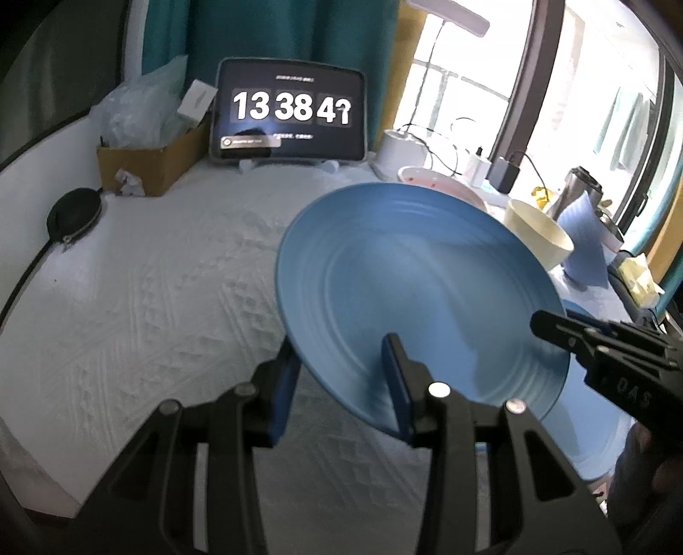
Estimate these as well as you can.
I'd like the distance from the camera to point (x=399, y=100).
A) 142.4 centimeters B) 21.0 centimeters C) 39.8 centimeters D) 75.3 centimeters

C)

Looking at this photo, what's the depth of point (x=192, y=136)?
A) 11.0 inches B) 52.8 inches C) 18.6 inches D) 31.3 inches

A)

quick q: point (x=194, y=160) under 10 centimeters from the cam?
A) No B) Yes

A)

